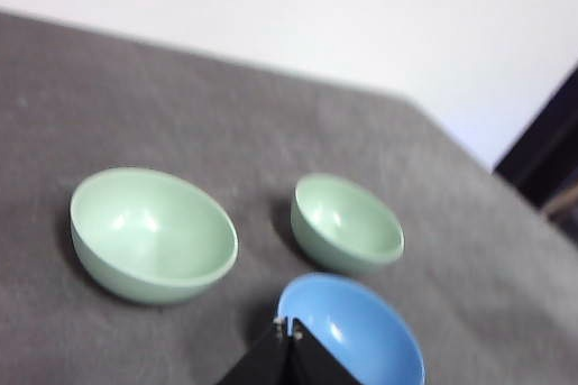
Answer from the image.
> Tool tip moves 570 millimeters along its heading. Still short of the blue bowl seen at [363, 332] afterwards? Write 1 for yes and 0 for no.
0
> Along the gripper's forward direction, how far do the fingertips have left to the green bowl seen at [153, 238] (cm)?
32
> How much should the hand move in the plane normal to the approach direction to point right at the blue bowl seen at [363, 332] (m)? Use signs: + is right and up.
[0.07, -0.18]
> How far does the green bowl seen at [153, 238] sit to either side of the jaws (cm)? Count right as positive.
-12
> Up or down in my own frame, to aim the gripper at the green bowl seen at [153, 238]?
down
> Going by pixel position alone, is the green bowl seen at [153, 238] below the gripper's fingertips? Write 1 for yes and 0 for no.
0
